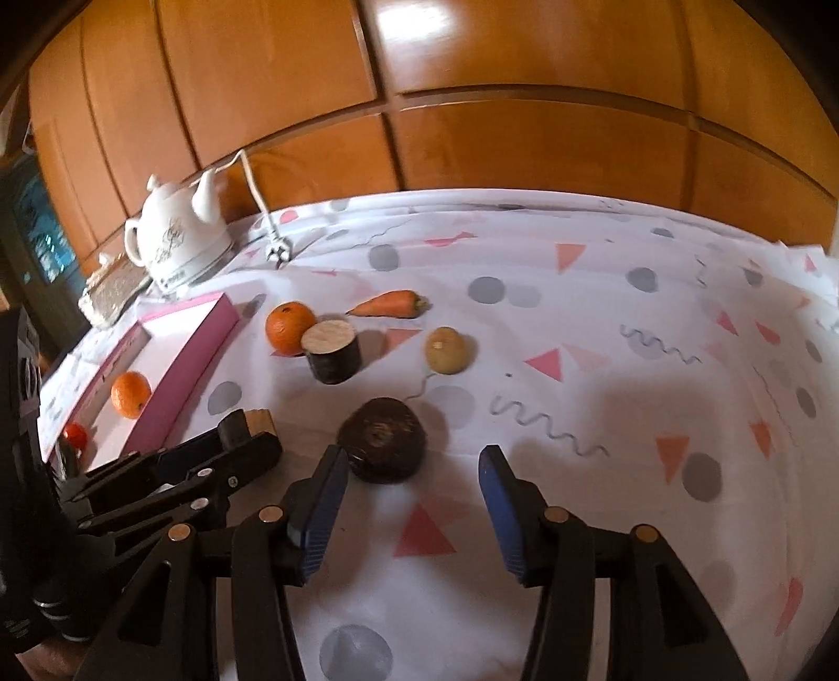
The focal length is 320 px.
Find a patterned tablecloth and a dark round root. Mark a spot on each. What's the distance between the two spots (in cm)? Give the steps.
Patterned tablecloth: pixel (602, 341), depth ≈ 19.2 cm
Dark round root: pixel (382, 439), depth ≈ 14.6 cm
Difference across the image ≈ 15.2 cm
Depth difference = 19.2 - 14.6 = 4.6 cm
Straight-line distance = √(difference across the image² + depth difference²) = √(15.2² + 4.6²) = 15.9 cm
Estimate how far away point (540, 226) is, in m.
0.298
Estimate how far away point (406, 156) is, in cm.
36.0
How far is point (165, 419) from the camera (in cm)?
18.7
